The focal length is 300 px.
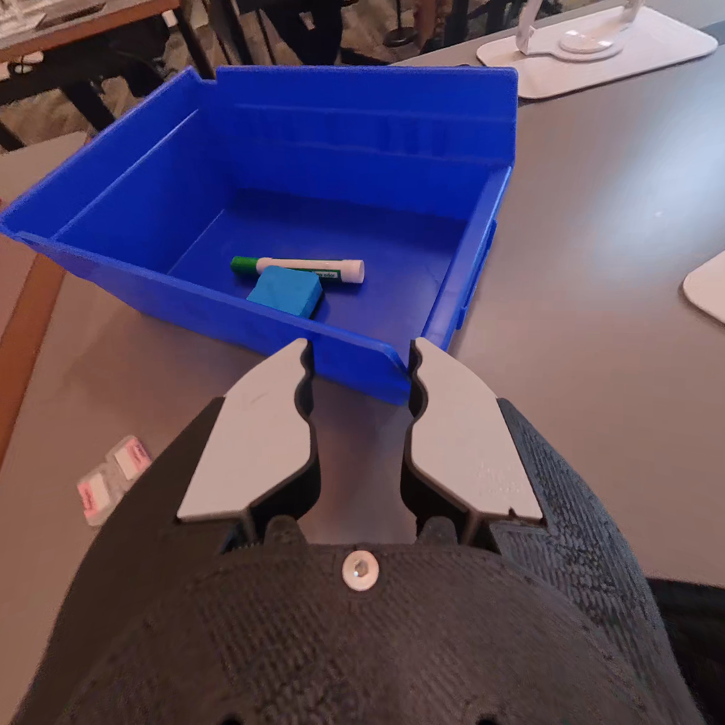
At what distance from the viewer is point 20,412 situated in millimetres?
252

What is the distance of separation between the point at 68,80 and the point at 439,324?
1.882m

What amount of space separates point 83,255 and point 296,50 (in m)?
2.118

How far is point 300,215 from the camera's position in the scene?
30.9cm

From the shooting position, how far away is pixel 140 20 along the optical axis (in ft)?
3.512

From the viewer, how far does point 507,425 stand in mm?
84

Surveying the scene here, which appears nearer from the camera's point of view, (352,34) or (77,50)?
(77,50)

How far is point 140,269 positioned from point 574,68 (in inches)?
20.14

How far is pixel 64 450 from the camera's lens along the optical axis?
0.751 ft

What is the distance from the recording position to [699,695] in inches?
4.56

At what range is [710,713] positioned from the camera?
0.113m

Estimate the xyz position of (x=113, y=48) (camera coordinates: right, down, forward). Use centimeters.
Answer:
(-89.8, -113.0, 109.6)

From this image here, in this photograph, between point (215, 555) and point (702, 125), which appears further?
point (702, 125)

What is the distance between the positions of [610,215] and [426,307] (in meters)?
0.177

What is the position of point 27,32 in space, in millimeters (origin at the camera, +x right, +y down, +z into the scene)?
(-1160, -1143, 1053)

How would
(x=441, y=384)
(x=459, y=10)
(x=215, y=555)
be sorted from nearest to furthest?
(x=215, y=555) → (x=441, y=384) → (x=459, y=10)

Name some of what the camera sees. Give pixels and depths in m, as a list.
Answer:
- blue eraser (285,290): 0.235 m
- green-capped marker (298,264): 0.250 m
- blue bin (118,188): 0.240 m

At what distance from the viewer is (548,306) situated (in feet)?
0.735
